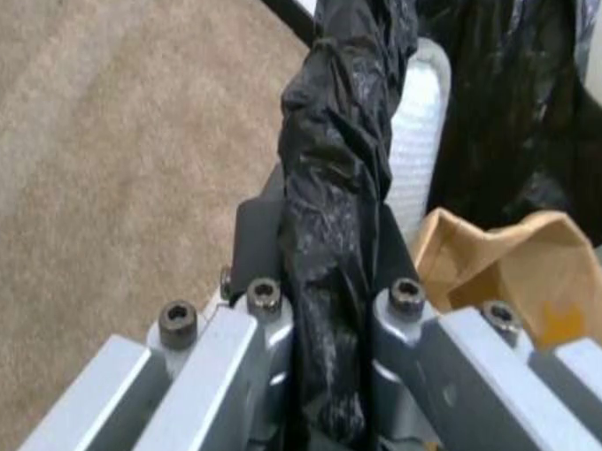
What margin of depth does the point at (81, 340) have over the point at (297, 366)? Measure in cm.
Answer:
38.1 cm
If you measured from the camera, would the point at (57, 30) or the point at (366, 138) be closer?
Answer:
The point at (366, 138)
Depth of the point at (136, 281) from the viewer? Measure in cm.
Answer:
54.1 cm
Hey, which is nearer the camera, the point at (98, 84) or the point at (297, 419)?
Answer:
The point at (297, 419)
